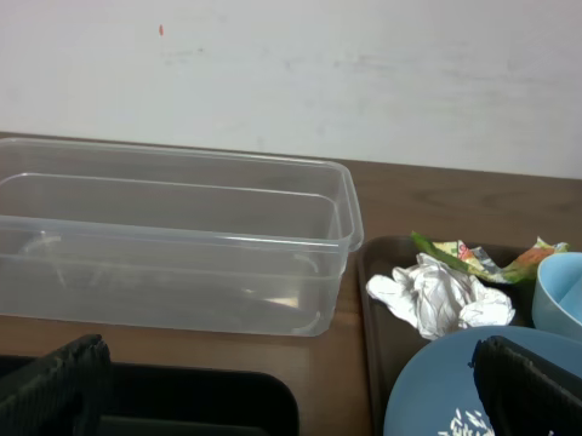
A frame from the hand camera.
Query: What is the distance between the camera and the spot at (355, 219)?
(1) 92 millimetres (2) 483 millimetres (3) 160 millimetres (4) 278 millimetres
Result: 4
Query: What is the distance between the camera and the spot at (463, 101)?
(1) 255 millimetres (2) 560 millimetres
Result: 2
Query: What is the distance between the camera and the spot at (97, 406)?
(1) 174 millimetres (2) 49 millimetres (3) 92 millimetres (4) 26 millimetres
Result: 3
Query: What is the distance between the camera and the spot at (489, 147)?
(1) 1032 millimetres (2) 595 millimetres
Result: 2
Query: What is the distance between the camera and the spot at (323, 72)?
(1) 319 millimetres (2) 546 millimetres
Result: 2
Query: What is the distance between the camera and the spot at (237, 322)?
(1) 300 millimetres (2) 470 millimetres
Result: 1
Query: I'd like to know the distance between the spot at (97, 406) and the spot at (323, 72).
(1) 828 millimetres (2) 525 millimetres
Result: 2
